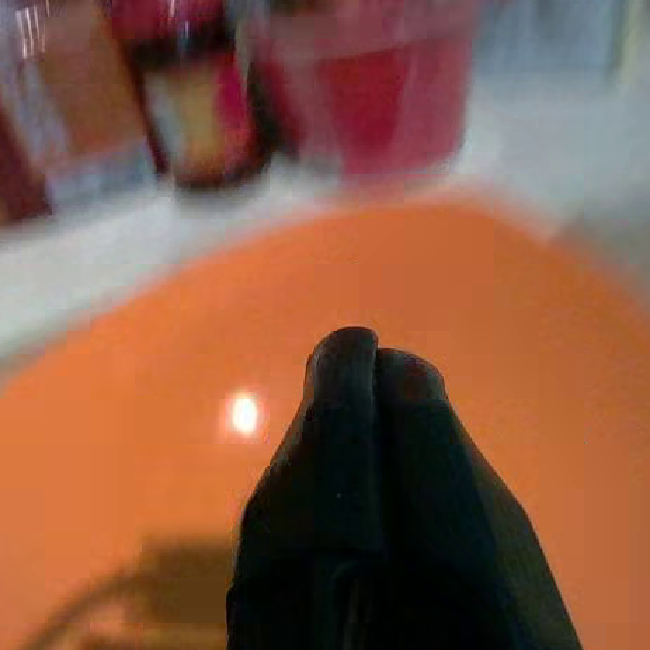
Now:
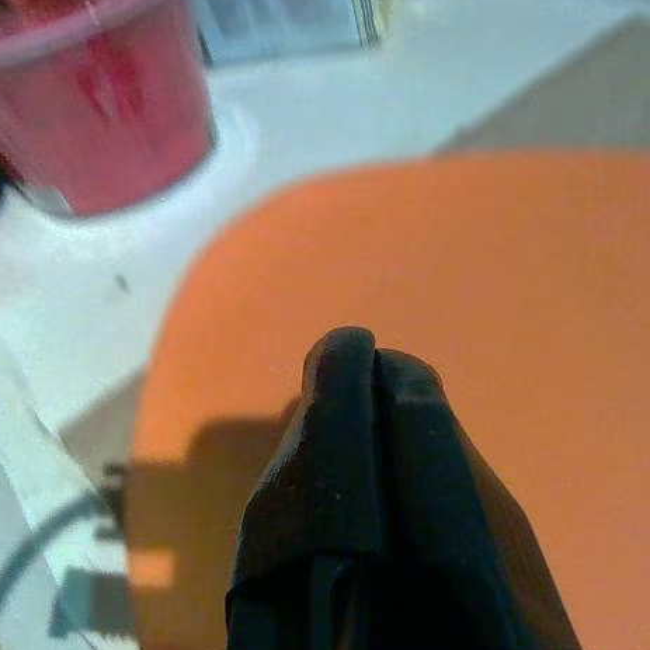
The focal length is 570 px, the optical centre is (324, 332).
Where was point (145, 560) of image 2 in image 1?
hidden
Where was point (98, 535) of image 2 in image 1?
hidden
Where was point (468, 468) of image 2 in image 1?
on the gripper
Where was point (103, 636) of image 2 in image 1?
hidden
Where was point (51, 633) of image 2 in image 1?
hidden
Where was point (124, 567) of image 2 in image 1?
hidden
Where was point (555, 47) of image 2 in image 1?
out of view
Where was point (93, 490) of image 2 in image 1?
hidden
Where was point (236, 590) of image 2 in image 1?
on the gripper
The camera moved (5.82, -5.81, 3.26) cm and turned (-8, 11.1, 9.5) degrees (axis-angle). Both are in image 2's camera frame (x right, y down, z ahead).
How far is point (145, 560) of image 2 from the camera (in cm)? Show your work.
Same point in image 1: hidden, so can't triangulate
Depth by eye ≈ 15.1 cm
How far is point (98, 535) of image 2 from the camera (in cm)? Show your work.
Same point in image 1: hidden, so can't triangulate
Depth by eye ≈ 16.6 cm
